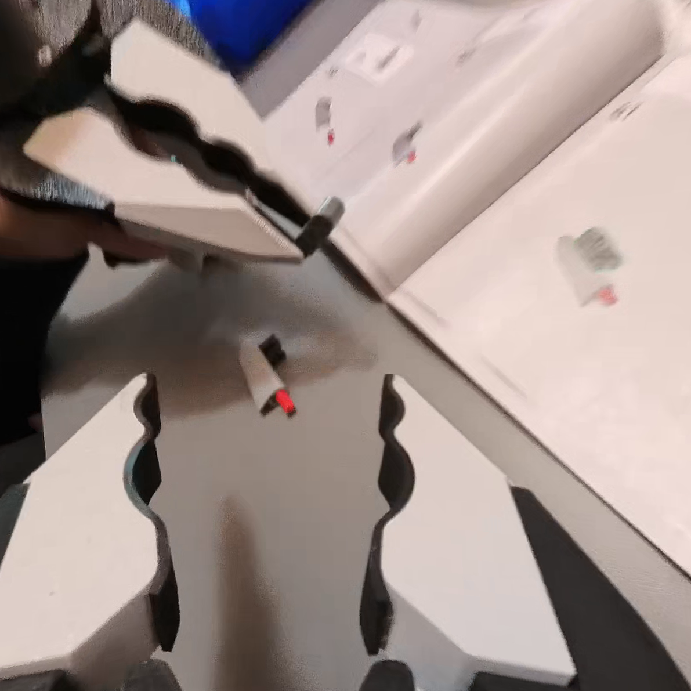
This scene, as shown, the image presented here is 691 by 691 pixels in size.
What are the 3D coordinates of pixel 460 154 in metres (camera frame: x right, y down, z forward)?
(0.040, -0.069, 0.202)

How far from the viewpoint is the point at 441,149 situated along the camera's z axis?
0.675ft

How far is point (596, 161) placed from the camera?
191mm

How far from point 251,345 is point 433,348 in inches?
3.41

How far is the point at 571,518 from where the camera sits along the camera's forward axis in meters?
0.13

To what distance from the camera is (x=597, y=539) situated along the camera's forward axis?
128 millimetres

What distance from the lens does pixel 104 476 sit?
8.1 cm

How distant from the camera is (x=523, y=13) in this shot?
9.31 inches

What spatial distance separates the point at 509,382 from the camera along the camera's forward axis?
6.28 inches

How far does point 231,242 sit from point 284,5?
30.1 cm

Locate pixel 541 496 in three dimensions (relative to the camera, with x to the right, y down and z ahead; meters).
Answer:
(0.054, 0.045, 0.139)

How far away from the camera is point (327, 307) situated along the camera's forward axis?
8.47 inches

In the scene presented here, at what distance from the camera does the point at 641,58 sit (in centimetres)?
20.2

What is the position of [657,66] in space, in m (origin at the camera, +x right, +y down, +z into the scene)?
(0.106, -0.094, 0.206)
